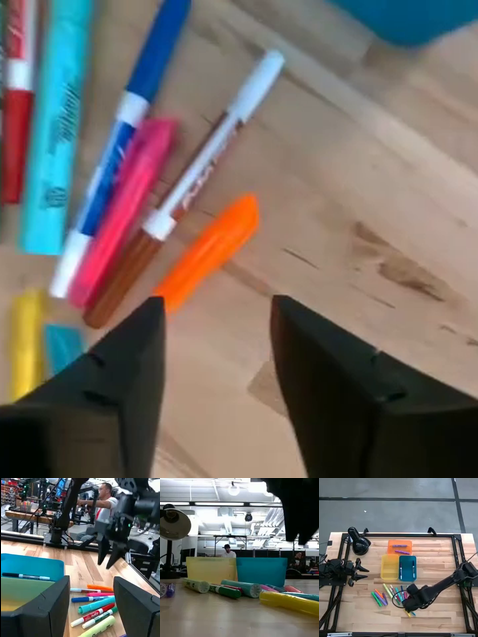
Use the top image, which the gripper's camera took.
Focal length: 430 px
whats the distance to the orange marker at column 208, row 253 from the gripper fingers 0.069 metres
